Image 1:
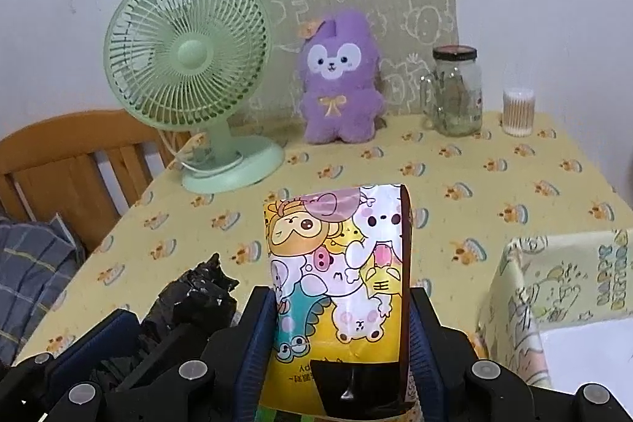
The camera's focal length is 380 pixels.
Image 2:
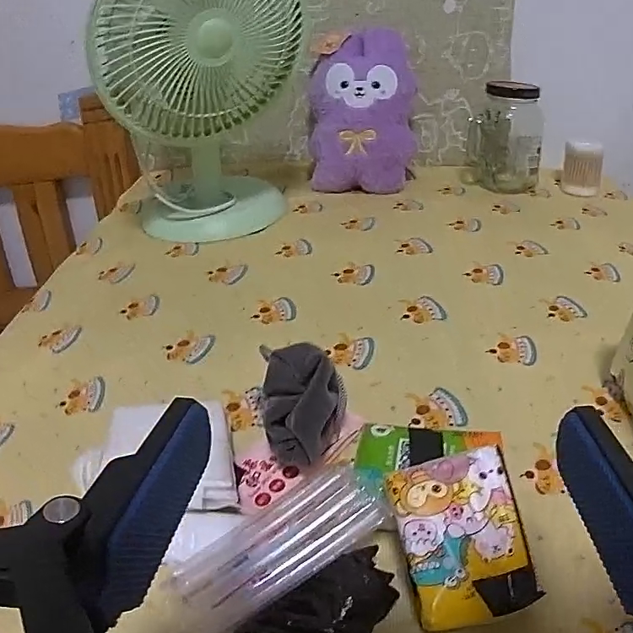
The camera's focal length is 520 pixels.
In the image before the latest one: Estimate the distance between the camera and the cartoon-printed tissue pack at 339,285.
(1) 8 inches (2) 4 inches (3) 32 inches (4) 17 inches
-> (2) 4 inches
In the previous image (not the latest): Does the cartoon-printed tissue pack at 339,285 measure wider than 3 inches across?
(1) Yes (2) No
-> (2) No
